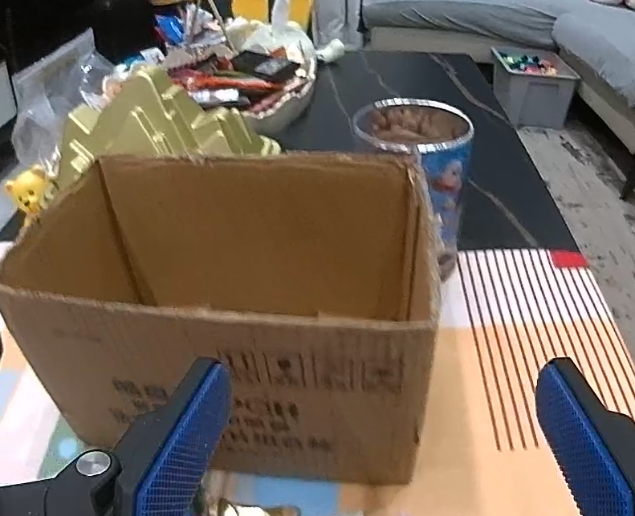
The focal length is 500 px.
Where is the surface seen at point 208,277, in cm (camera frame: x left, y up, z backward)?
(8.7, -1.6, -38.7)

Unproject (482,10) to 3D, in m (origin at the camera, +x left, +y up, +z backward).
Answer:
(-0.604, 0.933, -1.626)

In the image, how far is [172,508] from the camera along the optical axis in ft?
0.273

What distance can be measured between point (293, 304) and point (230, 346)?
0.601 feet

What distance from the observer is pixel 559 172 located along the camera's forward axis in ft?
4.455

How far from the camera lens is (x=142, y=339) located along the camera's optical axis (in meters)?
0.218

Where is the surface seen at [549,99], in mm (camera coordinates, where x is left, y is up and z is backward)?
(-796, 550, -1519)

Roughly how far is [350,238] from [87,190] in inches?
7.58

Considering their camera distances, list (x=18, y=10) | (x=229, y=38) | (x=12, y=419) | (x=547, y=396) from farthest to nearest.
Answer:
1. (x=18, y=10)
2. (x=229, y=38)
3. (x=12, y=419)
4. (x=547, y=396)

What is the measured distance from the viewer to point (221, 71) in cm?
56.3

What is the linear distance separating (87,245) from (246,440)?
179mm

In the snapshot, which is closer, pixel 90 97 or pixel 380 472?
pixel 380 472

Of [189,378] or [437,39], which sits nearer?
[189,378]

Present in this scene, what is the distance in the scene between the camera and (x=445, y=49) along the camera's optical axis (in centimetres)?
175.8

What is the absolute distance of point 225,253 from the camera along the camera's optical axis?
0.370 meters

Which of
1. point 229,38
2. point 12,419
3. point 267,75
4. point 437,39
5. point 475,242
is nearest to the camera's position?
point 12,419

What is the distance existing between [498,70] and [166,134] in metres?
1.571

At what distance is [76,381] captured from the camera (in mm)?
257

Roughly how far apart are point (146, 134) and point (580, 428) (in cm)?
35.5

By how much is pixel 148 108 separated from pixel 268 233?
14.0 cm

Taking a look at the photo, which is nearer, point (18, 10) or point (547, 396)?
point (547, 396)

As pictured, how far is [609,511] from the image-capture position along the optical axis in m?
0.068

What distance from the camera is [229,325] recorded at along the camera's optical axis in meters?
0.203
